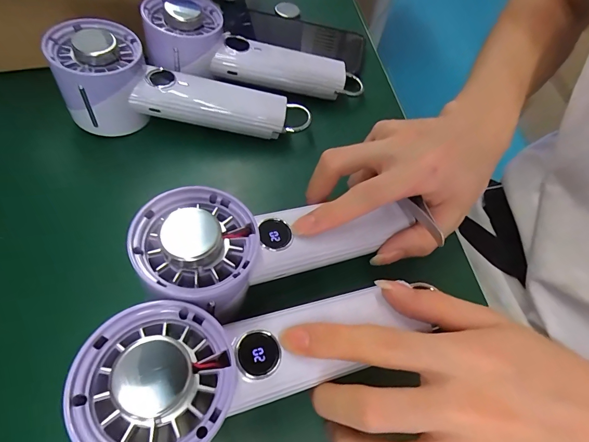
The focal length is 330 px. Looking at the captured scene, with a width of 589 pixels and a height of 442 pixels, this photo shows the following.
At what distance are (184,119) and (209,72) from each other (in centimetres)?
4.9

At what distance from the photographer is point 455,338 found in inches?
6.23

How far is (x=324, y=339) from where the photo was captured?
0.158 metres

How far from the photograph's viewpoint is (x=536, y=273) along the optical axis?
0.264m

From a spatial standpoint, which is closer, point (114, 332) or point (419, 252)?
point (114, 332)

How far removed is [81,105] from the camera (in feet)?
0.797

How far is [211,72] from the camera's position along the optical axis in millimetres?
282

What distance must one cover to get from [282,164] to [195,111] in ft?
0.271

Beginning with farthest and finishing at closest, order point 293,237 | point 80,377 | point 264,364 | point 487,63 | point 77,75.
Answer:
1. point 487,63
2. point 77,75
3. point 293,237
4. point 264,364
5. point 80,377

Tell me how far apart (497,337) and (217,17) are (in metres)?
0.306

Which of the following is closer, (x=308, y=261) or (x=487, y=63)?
(x=308, y=261)

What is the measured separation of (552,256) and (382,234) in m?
0.141

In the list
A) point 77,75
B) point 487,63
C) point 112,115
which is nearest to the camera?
point 77,75

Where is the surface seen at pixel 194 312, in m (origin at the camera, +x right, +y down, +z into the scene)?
(-0.045, 0.041, 0.151)

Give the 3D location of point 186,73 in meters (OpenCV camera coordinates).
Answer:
(-0.087, -0.119, 0.269)

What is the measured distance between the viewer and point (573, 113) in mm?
241

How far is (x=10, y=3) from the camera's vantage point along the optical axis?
24.9 centimetres

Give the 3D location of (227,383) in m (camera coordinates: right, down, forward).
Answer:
(-0.028, 0.068, 0.140)

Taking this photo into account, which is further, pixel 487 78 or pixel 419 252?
pixel 487 78

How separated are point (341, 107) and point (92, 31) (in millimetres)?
214

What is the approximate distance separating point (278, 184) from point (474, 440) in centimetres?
20.4

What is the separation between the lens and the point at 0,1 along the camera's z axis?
9.71 inches

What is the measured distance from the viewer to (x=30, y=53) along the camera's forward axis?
29.1cm
